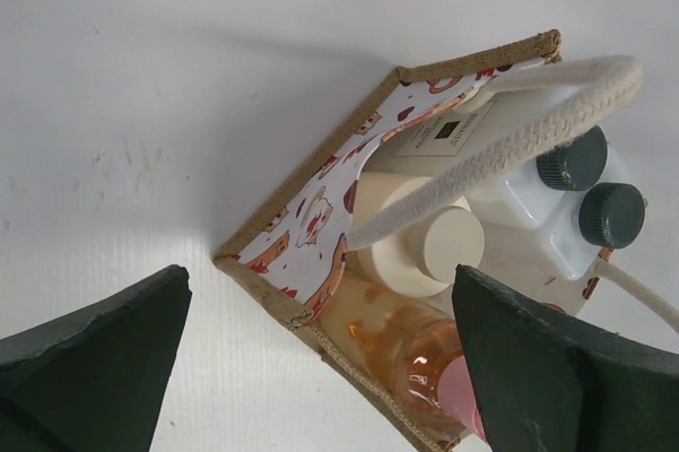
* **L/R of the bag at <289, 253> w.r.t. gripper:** left
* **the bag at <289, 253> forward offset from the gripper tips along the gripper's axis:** 72mm
